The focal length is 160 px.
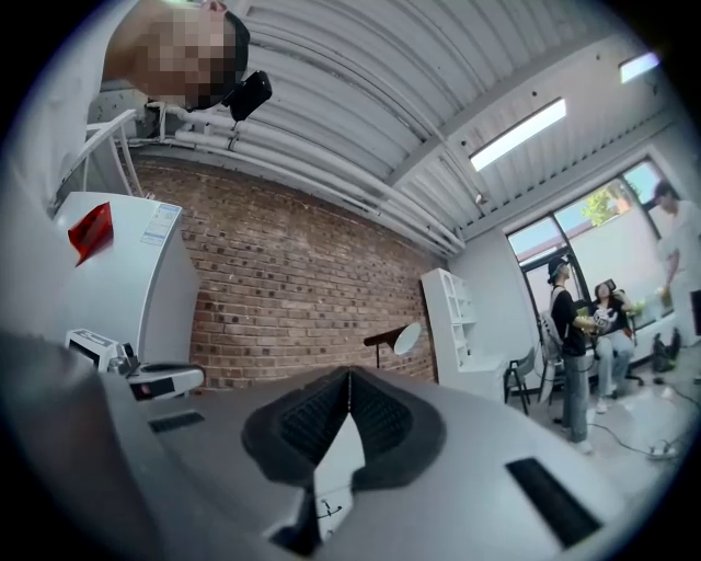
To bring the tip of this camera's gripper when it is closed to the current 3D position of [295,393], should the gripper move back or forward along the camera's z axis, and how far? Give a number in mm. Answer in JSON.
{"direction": "back", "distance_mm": 37}

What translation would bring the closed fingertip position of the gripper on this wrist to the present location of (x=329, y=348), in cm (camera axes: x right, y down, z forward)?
(-14.6, 40.1, 97.3)

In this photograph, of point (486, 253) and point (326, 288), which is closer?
point (326, 288)

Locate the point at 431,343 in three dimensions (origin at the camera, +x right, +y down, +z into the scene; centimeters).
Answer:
(92.7, 71.3, 176.5)

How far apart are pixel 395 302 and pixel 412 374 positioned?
726mm

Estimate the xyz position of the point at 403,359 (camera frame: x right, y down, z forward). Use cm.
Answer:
(48.8, 72.7, 143.6)

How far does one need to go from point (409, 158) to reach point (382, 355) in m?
1.960

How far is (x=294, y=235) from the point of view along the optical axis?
1.222m

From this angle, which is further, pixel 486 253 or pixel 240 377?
pixel 486 253

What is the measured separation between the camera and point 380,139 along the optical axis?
4.300ft

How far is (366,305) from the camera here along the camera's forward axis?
1.402m

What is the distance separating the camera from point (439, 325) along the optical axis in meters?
1.667

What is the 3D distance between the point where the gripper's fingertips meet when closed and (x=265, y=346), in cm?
95.3

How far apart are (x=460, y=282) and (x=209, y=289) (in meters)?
2.730

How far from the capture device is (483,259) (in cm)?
234.3

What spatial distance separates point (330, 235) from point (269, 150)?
33.92 inches

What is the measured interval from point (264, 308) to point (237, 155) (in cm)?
117.0

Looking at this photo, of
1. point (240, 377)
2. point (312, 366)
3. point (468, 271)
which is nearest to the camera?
point (240, 377)

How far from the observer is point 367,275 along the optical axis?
1527mm

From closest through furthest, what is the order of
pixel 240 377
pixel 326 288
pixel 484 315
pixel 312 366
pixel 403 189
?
pixel 240 377, pixel 312 366, pixel 326 288, pixel 403 189, pixel 484 315

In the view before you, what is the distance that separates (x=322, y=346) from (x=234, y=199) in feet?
4.106

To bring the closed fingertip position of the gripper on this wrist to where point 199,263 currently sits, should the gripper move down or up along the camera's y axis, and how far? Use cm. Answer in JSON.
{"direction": "up", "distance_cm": 16.6}

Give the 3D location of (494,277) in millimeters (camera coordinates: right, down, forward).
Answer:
(2282, -76, 2165)

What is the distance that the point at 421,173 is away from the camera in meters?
1.680

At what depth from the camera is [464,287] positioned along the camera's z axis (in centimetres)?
219.0

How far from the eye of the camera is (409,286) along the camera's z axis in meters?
1.869

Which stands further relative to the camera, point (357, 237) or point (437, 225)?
point (437, 225)
